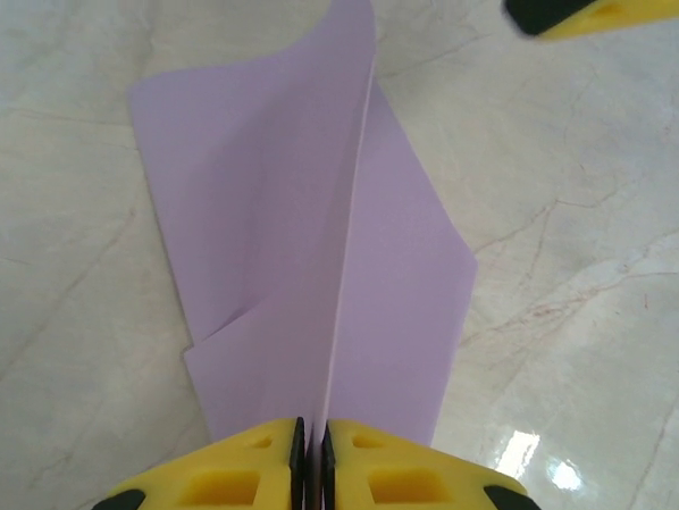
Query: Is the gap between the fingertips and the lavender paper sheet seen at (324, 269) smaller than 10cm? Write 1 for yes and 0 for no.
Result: 1
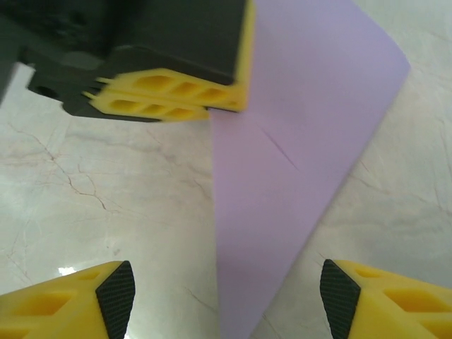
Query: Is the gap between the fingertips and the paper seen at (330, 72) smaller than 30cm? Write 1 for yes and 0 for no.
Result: 1
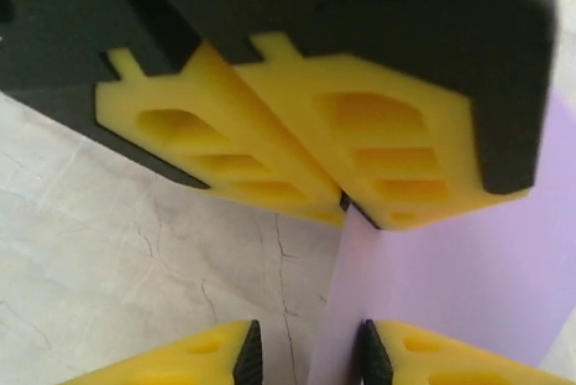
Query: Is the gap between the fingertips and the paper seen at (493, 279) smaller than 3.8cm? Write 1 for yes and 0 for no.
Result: 0
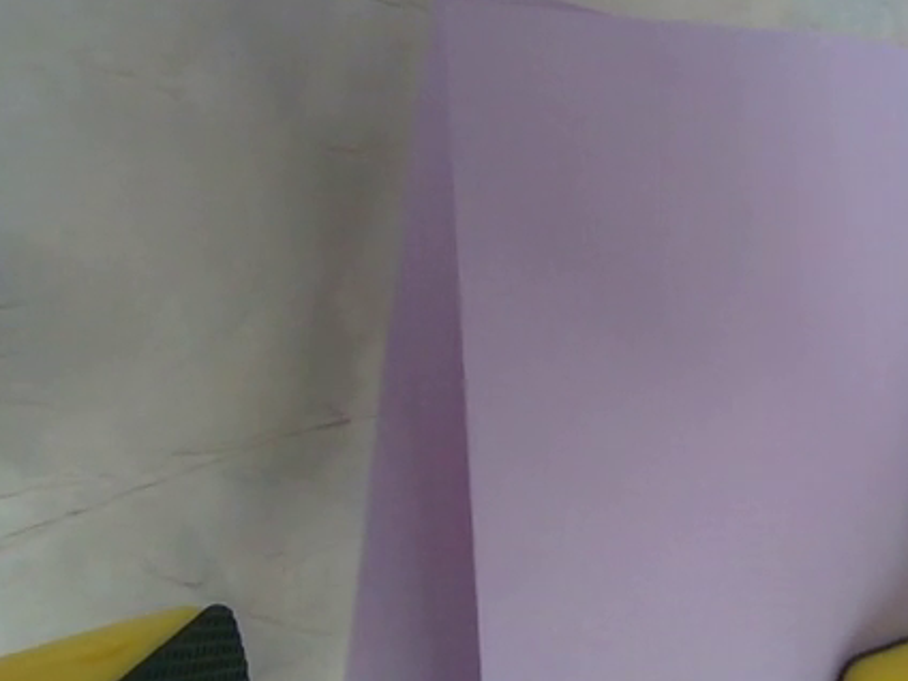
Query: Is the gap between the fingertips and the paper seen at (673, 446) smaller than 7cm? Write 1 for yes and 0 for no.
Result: 1
